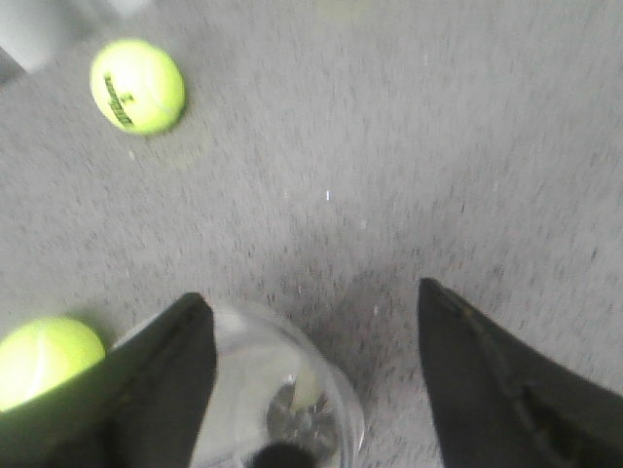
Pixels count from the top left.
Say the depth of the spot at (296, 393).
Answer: It's roughly 31.8 cm from the lens.
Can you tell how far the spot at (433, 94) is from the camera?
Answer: It's about 37.9 cm away.
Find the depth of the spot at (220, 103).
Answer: Roughly 40.7 cm from the viewpoint.
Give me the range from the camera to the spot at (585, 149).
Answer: About 34.5 cm.
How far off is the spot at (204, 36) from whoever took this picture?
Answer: 43.4 cm.
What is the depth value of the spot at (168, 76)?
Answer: Looks like 36.2 cm.
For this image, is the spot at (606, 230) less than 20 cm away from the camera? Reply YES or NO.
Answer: NO.
